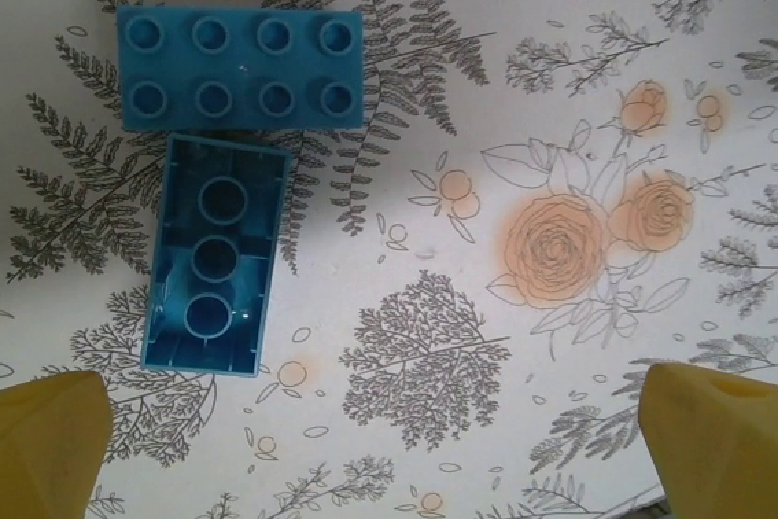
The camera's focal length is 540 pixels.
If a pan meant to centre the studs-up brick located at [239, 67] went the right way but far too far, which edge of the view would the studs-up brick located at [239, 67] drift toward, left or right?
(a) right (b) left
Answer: a
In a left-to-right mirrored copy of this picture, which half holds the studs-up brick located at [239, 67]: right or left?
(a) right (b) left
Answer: a
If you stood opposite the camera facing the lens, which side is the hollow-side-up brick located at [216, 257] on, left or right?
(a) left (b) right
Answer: b
